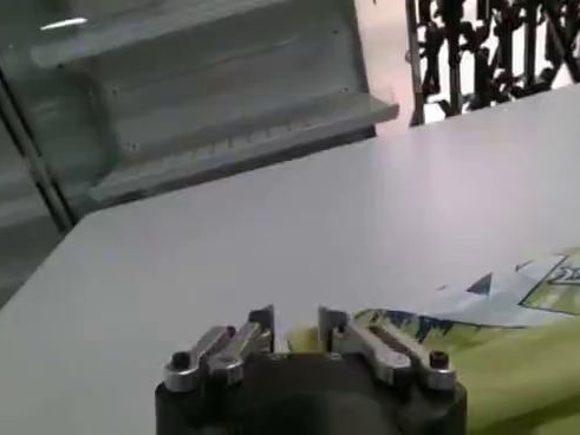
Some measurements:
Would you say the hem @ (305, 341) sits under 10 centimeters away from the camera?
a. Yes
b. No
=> b
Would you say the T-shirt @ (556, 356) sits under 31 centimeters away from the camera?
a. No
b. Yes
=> b
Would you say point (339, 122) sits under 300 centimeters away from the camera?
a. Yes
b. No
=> a
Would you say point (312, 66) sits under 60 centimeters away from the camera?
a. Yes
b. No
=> b
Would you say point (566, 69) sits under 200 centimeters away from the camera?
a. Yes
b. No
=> a
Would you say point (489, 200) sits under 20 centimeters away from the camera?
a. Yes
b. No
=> b
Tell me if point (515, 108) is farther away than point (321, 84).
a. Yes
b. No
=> b
